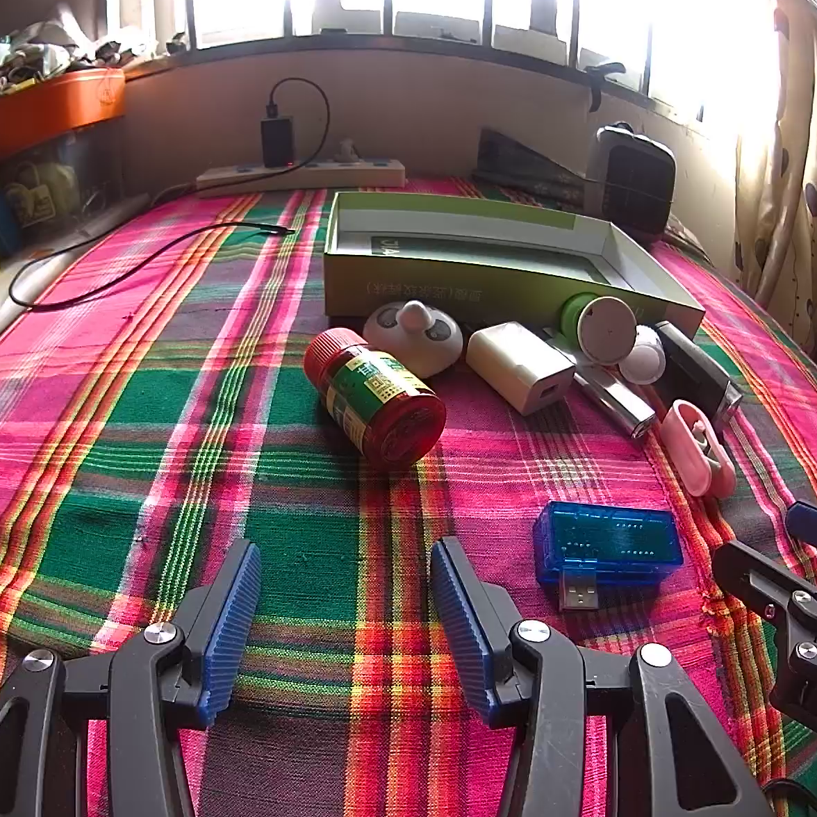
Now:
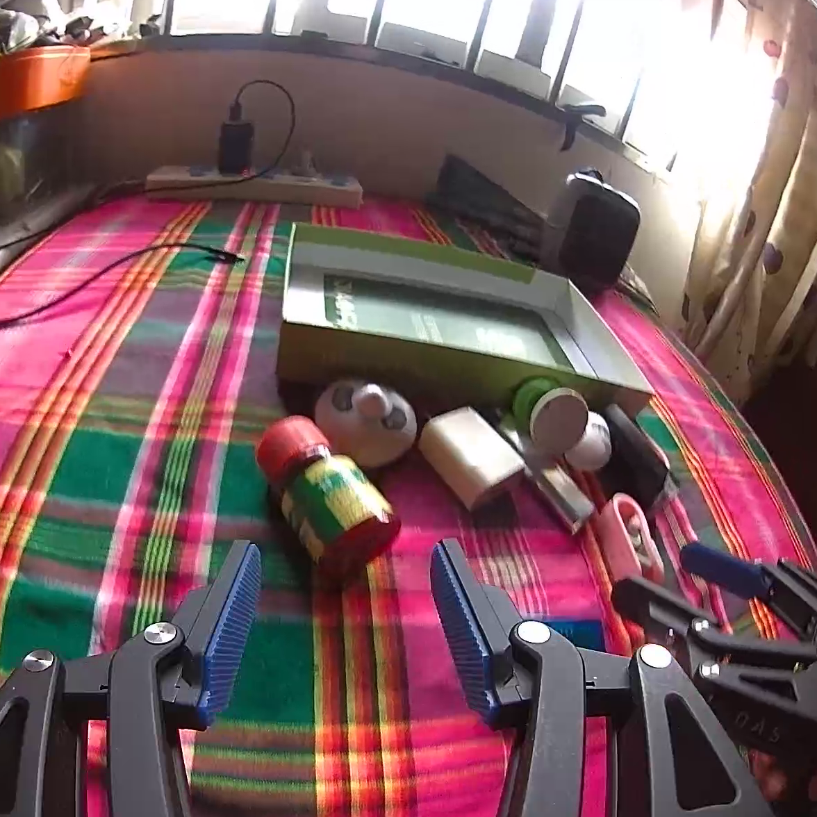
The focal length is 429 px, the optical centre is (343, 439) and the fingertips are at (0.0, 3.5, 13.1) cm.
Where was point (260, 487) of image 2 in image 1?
[310, 400]
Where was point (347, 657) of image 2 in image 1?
[393, 549]
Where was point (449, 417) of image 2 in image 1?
[494, 329]
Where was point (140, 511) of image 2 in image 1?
[193, 428]
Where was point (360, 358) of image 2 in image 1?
[404, 285]
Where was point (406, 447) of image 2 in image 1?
[453, 359]
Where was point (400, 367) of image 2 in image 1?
[444, 293]
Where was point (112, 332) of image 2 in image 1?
[172, 296]
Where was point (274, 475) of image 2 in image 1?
[320, 382]
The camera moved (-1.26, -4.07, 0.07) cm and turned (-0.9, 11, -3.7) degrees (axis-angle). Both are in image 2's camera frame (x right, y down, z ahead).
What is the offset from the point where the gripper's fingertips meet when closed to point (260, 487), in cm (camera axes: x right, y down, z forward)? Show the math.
In image 1: (310, 400)
Lens distortion: small
Corrected for the turn = (310, 400) rotated by (0.9, -11, 3.7) degrees = (228, 387)
Parallax in y = 387 − 487 = -100 px
Pixels from centre = 387 − 439 = -52 px
Depth = (focal length × move down − pixels from centre × move ahead) ÷ parallax = (429 × (-4.07) − (-52) × 0.07) ÷ (-100) = (-1746.03 − (-3.64)) ÷ (-100) = -1742.39 ÷ (-100) = 17.4 cm
Right of the camera = (x − centre x) × depth ÷ focal length = (260 − 343) × 17.4 ÷ 429 = -3.4 cm
Down from the camera = (y − centre y) × depth ÷ focal length = (487 − 439) × 17.4 ÷ 429 = 1.9 cm
Offset = (right, down, depth) − fingertips = (-3.4, 1.9, 17.4) − (0.0, 3.5, 13.1) = (-3.4, -1.6, 4.3) cm
Would the fingertips close on that exact spot? no
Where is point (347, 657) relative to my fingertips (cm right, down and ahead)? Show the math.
In image 1: (393, 549)
Lens distortion: too large to triangulate
Depth by eye ≈ 13.1 cm
Right of the camera ≈ 0.1 cm
Down from the camera ≈ 7.3 cm
Offset = (right, down, depth) − fingertips = (0.1, 7.3, 13.1) − (0.0, 3.5, 13.1) = (0.1, 3.8, 0.0) cm
Would the fingertips close on that exact spot? no
